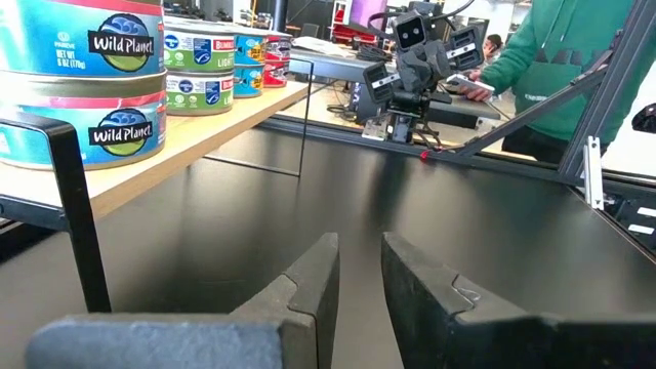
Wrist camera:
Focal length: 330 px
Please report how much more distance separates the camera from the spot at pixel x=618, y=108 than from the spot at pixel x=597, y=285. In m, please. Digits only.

0.255

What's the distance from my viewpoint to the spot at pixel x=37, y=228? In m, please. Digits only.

0.350

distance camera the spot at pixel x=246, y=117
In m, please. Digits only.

0.295

